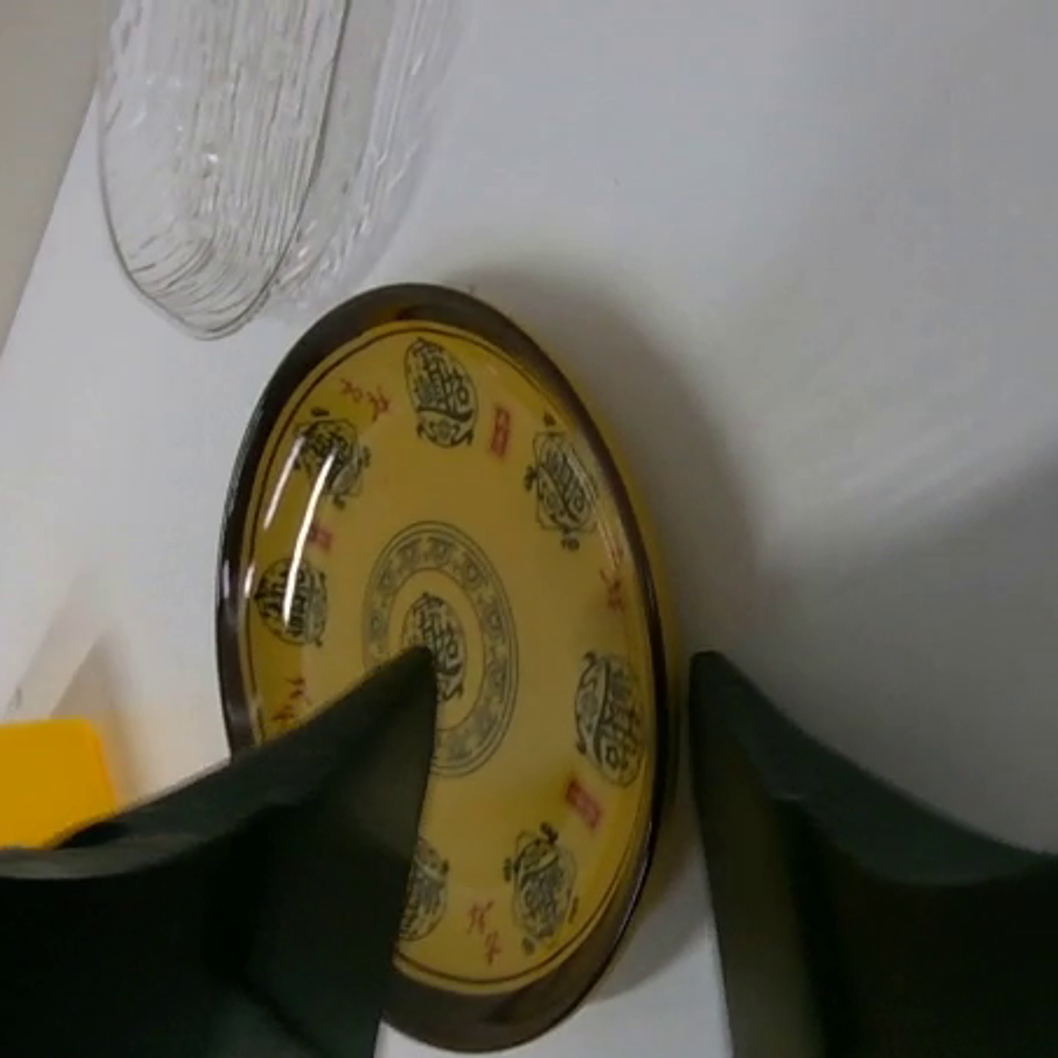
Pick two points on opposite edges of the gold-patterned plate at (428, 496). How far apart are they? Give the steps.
Actual span ≈ 14.7 cm
Edge pixels: (390, 287), (498, 1048)
Span in the image = √((498 − 390)² + (1048 − 287)²) = 769 px
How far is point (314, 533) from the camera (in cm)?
22.6
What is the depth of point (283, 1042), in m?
0.08
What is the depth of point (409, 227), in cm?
20.1
